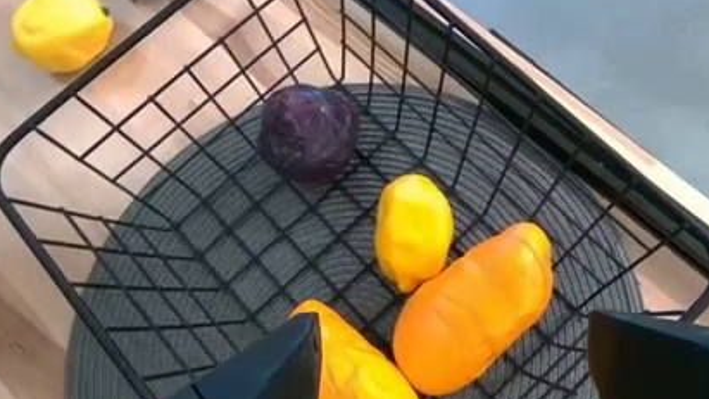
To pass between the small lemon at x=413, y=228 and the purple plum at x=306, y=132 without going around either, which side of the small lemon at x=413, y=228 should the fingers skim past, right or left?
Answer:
Left.
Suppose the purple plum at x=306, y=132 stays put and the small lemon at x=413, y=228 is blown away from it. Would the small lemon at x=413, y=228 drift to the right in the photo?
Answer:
Yes.
